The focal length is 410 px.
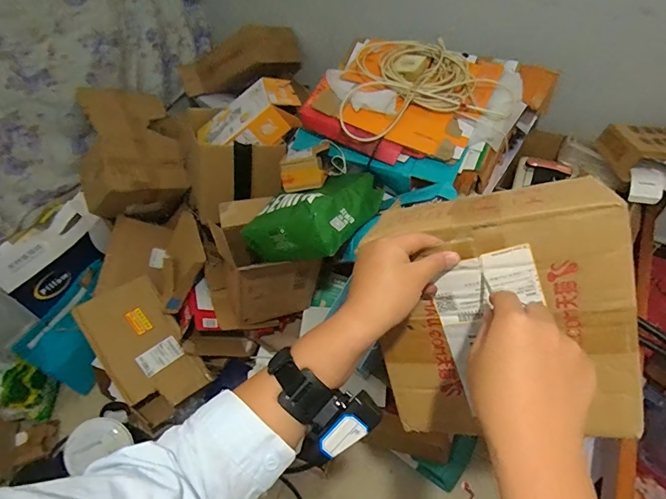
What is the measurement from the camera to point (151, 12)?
1.531 meters

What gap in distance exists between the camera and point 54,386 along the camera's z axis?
1385 mm

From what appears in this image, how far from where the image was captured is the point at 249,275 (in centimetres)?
116.0

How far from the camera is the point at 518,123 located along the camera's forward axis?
1.198 meters

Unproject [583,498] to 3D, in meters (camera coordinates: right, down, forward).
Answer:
(0.148, 0.147, 0.243)

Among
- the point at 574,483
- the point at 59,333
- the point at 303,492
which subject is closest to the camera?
the point at 574,483

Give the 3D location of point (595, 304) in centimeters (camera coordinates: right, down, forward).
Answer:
(23.5, 5.0, 36.8)

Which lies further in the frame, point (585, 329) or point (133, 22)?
point (133, 22)

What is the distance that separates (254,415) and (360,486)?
1046mm

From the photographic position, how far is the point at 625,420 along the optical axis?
377 millimetres

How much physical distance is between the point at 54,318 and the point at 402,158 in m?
1.224

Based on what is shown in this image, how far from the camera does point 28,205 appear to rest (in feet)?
4.557

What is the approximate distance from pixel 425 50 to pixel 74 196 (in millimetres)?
1264

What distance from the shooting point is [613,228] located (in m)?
0.344

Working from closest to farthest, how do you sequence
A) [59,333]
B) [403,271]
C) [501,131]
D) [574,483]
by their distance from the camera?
[574,483]
[403,271]
[501,131]
[59,333]

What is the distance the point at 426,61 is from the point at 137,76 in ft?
3.647

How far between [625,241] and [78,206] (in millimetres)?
1569

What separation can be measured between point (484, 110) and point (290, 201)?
22.11 inches

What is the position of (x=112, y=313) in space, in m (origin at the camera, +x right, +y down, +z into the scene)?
(-0.732, 0.213, 1.365)

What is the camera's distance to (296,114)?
1.198 meters

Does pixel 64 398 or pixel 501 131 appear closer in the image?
pixel 501 131

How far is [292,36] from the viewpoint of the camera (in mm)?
1611
